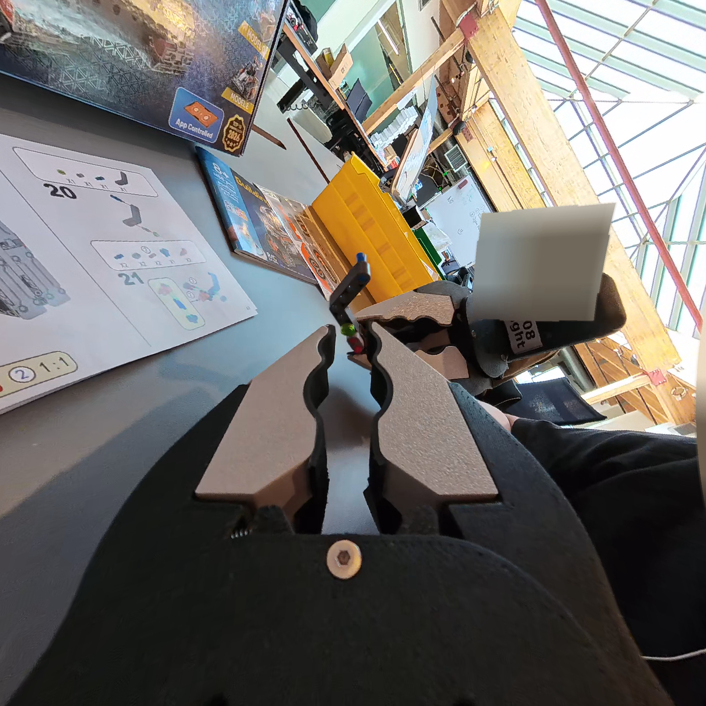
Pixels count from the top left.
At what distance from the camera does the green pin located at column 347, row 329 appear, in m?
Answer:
0.166
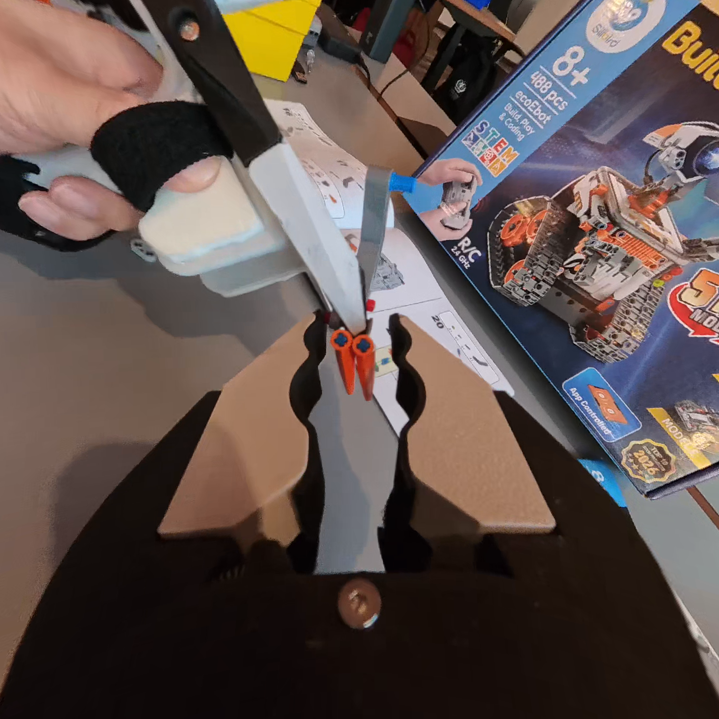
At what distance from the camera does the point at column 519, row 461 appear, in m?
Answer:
0.075
